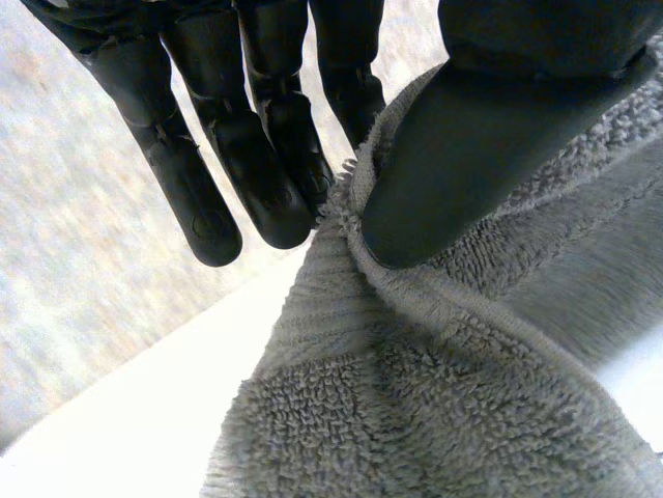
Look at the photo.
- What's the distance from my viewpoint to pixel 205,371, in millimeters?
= 424
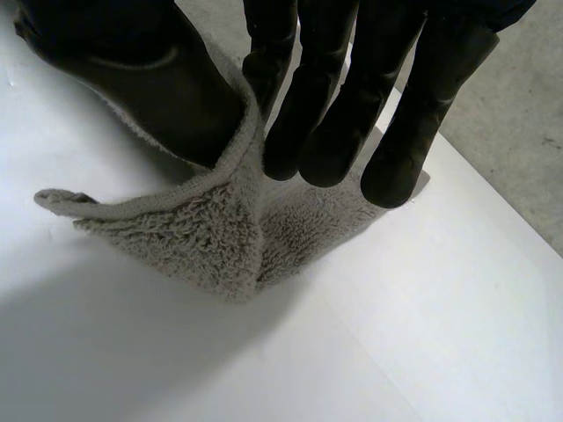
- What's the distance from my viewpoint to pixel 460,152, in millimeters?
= 624
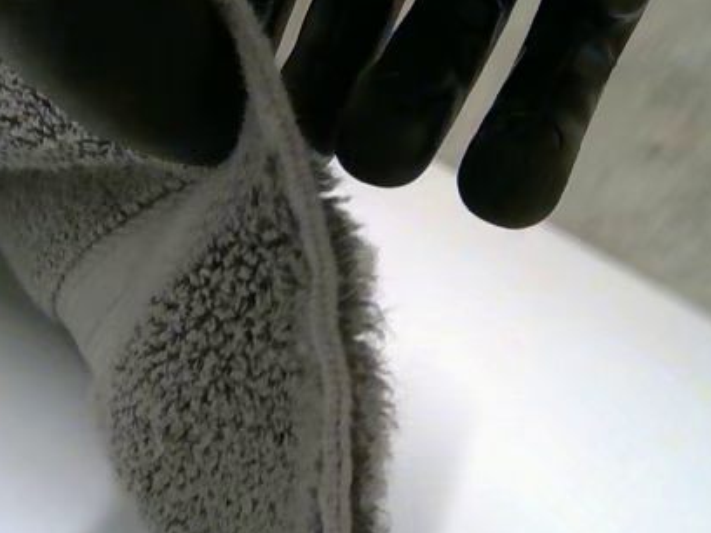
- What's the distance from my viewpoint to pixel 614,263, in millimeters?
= 664
